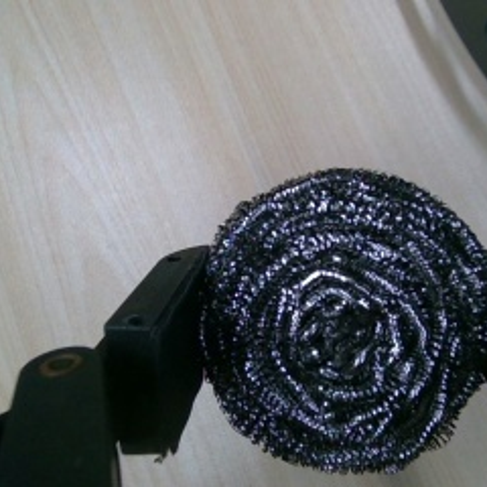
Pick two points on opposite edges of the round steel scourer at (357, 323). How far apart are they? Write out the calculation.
Physical size ≈ 4.7 cm
Opposite edges: (208, 286), (482, 354)
Size in pixels = √((482 - 208)² + (354 - 286)²) = 282 px
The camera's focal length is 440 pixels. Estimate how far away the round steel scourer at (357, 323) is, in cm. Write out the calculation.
Distance = focal length · physical size / size in pixels = 440 · 4.7 / 282 = 7.3 cm
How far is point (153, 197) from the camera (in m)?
0.171
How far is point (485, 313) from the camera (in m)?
0.073
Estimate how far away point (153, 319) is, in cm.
6.4
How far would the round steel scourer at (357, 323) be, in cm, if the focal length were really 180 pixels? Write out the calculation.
Distance = focal length · physical size / size in pixels = 180 · 4.7 / 282 = 3.0 cm
